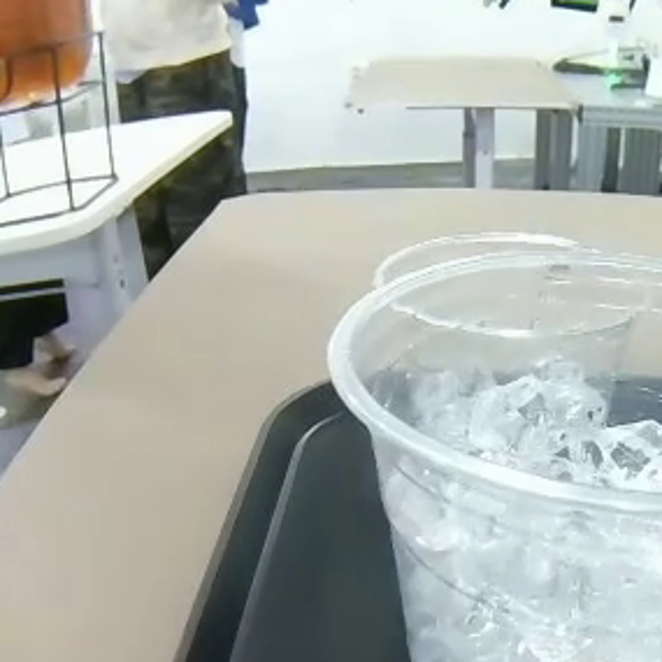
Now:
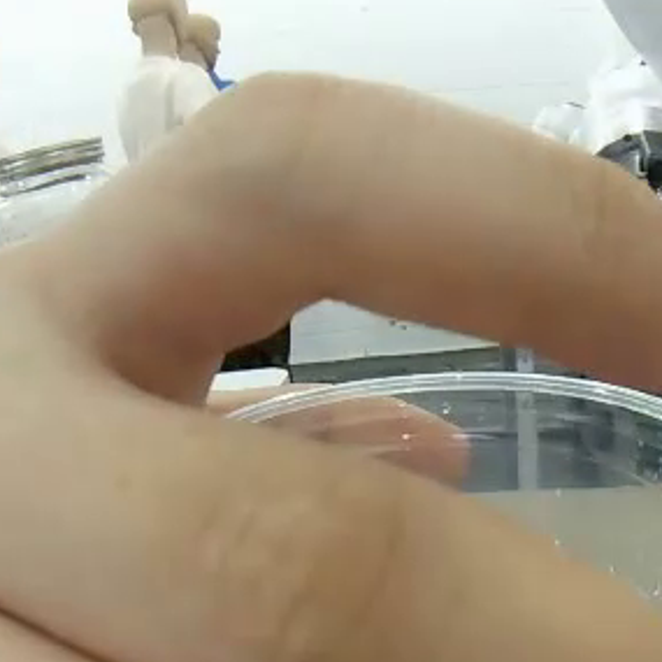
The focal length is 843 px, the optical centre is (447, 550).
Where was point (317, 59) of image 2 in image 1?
out of view
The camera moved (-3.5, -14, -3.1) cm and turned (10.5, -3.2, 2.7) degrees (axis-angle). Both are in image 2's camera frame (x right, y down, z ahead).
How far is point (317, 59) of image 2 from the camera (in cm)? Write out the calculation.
In image 1: out of view, so can't triangulate
Depth: about 304.5 cm
